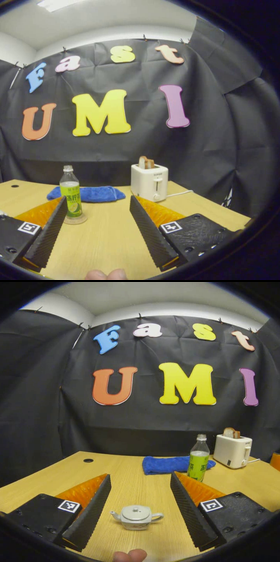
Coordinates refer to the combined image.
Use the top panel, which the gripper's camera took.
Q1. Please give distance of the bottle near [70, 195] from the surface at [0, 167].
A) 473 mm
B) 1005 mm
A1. B) 1005 mm

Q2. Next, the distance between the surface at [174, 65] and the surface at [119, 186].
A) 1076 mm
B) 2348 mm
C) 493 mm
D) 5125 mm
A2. A) 1076 mm

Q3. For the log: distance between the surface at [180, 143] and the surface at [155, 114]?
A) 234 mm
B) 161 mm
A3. A) 234 mm

